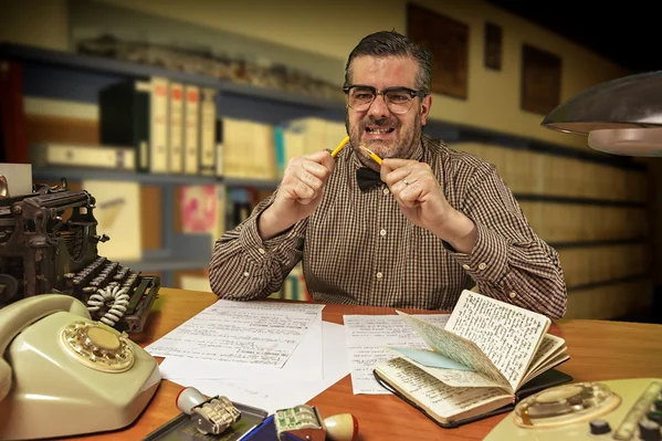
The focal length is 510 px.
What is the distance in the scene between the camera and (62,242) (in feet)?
2.95

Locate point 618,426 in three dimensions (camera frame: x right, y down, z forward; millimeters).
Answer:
(288, 206, 507)

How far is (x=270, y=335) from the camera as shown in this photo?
3.19 feet

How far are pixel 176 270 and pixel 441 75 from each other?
2.21 metres

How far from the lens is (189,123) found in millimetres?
2031

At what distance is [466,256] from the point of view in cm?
114

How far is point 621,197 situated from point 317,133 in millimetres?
3681

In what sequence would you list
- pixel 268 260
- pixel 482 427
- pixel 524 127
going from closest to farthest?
pixel 482 427 < pixel 268 260 < pixel 524 127

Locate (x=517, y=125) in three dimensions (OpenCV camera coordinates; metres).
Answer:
(1.50, -0.77, 4.07)

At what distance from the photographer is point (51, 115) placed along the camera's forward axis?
1923mm

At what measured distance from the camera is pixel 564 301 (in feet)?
3.91

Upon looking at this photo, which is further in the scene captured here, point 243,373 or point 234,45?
point 234,45

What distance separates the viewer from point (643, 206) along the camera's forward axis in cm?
523

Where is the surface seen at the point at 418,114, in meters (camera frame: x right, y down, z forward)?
(0.26, -0.31, 1.48)

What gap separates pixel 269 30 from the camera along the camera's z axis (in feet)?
8.64

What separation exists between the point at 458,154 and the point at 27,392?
52.4 inches

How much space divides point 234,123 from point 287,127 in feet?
1.28

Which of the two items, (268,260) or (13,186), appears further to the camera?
(268,260)

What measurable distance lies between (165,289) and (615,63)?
5332mm

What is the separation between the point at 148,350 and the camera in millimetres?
868

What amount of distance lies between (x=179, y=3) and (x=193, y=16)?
0.08 meters

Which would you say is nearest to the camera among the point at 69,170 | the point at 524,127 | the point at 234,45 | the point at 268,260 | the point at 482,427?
the point at 482,427

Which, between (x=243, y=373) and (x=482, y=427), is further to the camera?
(x=243, y=373)
